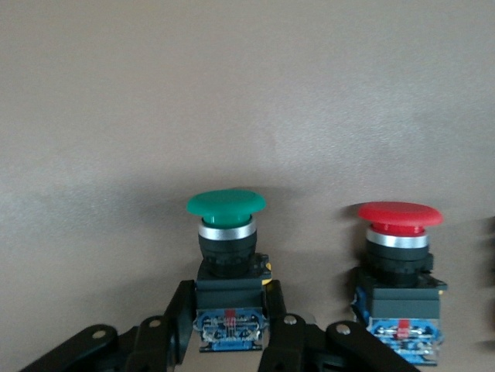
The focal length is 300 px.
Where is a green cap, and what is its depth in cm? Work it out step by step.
Pixel: (224, 208)
Opposite edges: (186, 208), (262, 208)
Apparent size = 262 - 186 = 76 px
Real size ≈ 3.8 cm
Depth = focal length · real size / apparent size = 300 · 3.8 / 76 = 15.0 cm
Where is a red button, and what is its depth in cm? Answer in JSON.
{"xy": [397, 218], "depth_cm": 14.4}
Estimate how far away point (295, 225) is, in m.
0.172
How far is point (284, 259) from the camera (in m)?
0.173
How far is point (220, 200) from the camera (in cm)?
15.0
